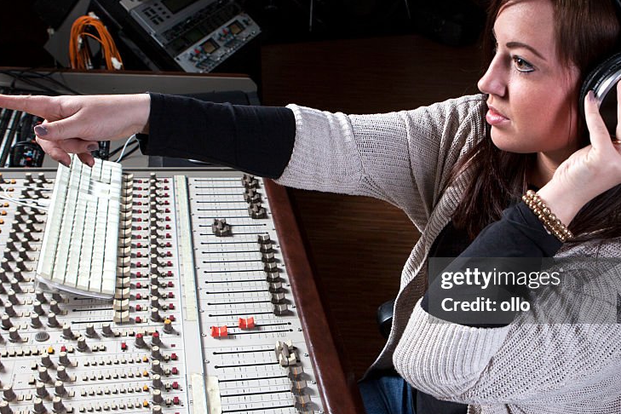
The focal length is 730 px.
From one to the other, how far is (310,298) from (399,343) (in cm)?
17

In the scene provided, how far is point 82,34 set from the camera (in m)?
2.05

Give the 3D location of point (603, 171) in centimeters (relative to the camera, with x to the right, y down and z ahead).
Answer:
(36, -4, 87)

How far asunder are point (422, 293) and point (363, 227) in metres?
1.65

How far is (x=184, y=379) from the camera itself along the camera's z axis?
97 cm

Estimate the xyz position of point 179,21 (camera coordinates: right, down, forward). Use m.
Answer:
(-0.42, -0.60, 2.35)

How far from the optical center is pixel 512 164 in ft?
3.73

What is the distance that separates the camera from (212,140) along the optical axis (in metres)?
1.07

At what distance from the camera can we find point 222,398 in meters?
0.94

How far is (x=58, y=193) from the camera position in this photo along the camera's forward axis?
1.29 meters

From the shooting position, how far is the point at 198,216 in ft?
4.26

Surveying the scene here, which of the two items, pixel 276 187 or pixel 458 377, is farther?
pixel 276 187

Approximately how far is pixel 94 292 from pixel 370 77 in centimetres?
347

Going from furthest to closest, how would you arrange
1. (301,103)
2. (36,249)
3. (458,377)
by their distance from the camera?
(301,103) → (36,249) → (458,377)

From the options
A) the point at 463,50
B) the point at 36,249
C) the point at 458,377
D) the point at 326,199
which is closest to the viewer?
the point at 458,377

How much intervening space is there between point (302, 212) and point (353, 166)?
1.76 m

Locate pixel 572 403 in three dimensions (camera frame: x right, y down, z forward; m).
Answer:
(0.35, 0.27, 0.97)

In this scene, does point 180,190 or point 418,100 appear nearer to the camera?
point 180,190

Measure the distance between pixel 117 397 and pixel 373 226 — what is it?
2.03m

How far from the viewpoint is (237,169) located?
1.12 m

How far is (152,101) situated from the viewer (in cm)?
104

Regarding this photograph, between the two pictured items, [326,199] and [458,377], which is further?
[326,199]

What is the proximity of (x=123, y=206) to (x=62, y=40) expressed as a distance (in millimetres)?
1107
